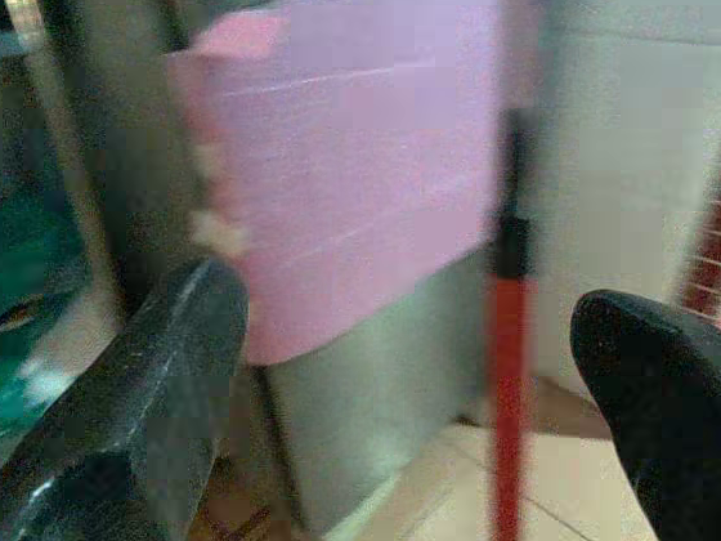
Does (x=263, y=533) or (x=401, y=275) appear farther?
(x=263, y=533)

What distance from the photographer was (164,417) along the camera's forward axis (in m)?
0.066

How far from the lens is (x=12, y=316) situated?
2.303 ft

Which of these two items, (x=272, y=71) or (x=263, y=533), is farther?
(x=263, y=533)

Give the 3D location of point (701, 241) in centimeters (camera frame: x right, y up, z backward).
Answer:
(54.8, 4.7, -82.3)

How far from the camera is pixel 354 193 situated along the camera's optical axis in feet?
1.974

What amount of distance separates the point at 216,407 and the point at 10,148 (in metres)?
0.991

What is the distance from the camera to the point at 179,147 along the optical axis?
50.5 cm

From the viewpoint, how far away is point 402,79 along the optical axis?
598 mm

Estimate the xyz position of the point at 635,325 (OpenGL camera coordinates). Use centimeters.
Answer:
(4.3, -0.9, -8.1)

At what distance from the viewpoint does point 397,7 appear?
557 mm

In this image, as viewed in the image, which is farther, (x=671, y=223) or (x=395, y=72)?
(x=671, y=223)

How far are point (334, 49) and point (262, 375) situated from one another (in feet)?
1.235

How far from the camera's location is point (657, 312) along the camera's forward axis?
8.1cm

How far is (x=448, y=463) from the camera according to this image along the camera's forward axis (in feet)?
3.340

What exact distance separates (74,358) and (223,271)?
2.144ft

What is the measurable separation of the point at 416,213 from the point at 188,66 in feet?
1.165
